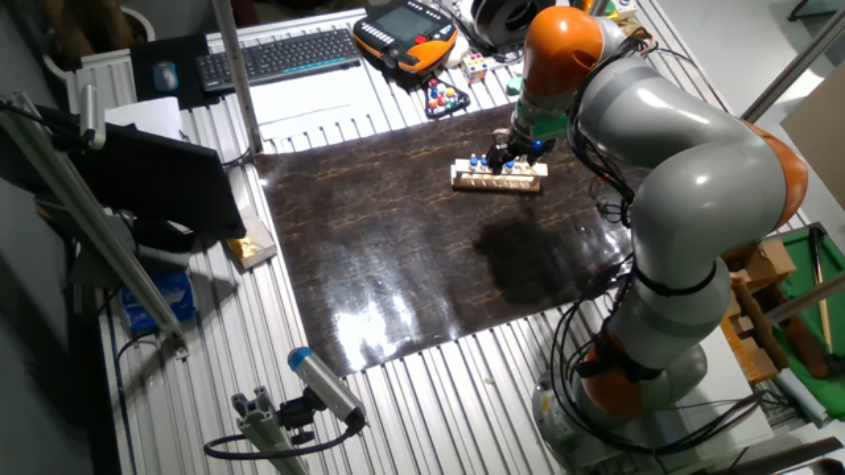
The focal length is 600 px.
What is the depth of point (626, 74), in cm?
85.4
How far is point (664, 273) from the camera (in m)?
0.775
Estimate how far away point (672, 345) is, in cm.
87.1
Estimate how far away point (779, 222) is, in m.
0.725
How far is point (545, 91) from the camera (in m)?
1.036
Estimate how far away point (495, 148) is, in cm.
123.5
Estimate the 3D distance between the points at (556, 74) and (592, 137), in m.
0.155
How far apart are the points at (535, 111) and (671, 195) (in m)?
0.446
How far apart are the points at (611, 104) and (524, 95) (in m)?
0.270
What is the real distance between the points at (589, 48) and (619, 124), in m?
0.191
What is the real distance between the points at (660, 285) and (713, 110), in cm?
24.5
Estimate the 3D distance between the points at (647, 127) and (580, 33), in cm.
22.1
